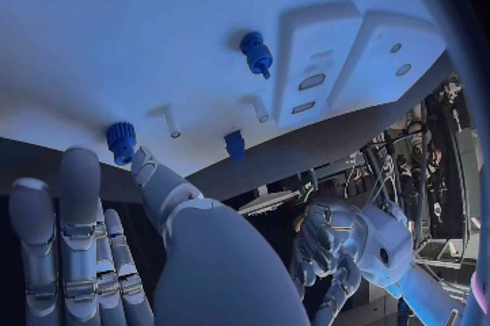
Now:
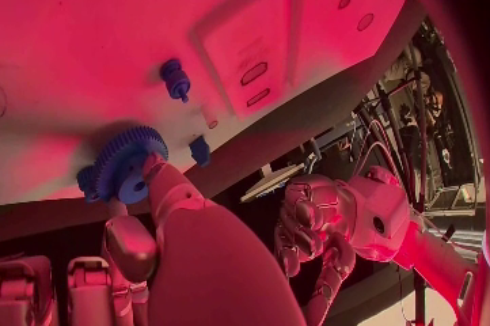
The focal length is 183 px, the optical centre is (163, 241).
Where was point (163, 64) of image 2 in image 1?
[248, 34]
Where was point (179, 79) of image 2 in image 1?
[264, 54]
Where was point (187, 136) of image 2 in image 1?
[227, 127]
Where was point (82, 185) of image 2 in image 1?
[112, 142]
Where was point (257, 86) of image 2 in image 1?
[307, 95]
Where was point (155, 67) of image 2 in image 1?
[240, 33]
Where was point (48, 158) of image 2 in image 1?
[85, 90]
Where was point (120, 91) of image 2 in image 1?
[198, 40]
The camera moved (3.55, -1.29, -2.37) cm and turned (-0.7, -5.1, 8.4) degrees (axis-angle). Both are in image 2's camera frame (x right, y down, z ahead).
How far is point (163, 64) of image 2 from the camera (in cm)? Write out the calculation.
Same point in image 1: (248, 34)
Lens distortion: too large to triangulate
Depth ≈ 8.3 cm
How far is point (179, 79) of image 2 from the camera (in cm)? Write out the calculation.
Same point in image 1: (264, 54)
Lens distortion: too large to triangulate
Depth ≈ 8.3 cm
